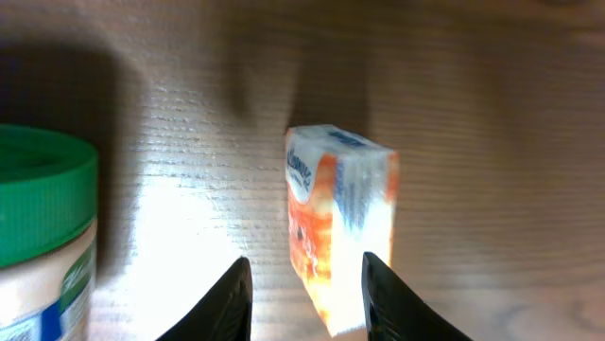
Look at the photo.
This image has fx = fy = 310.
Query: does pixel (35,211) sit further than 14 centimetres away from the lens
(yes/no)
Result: no
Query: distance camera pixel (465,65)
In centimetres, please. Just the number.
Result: 16.0
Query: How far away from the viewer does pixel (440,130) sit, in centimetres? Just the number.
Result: 16.8
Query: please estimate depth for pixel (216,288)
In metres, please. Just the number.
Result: 0.073
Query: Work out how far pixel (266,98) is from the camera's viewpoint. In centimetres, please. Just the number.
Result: 14.1
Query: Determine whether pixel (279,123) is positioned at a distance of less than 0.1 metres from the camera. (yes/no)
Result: no
